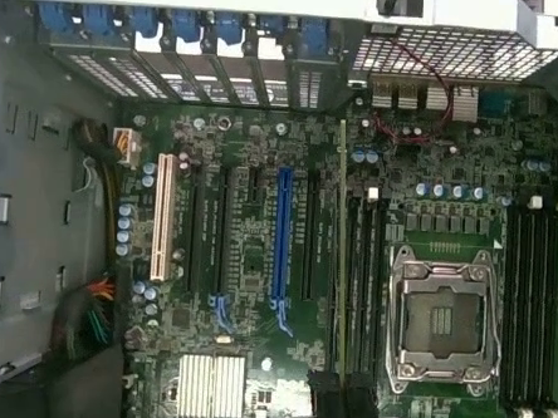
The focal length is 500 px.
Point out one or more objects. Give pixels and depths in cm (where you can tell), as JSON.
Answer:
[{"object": "ram", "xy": [343, 250]}, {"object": "empty CPU socket", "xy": [437, 318], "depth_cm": 34.0}]

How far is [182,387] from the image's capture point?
13.42 inches

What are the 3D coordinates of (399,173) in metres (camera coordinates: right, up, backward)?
(0.086, 0.025, -0.347)

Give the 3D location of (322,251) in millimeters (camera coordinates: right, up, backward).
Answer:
(31, -30, -348)

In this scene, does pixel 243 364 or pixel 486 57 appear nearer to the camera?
pixel 486 57

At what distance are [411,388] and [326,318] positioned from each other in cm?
7.8

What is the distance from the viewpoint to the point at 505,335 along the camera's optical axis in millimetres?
337

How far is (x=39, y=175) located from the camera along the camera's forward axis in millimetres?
267

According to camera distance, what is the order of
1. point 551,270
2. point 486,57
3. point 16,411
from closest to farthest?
point 16,411
point 486,57
point 551,270

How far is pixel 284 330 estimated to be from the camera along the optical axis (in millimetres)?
347

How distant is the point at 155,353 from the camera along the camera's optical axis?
1.151 ft

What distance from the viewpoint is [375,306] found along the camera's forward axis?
1.126 ft

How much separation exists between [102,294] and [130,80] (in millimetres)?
134

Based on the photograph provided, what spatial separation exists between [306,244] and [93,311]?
141mm

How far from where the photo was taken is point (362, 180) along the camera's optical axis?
1.144 ft

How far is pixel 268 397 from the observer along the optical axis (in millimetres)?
346

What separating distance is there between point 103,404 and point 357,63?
0.26 metres

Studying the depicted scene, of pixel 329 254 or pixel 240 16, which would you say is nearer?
pixel 240 16
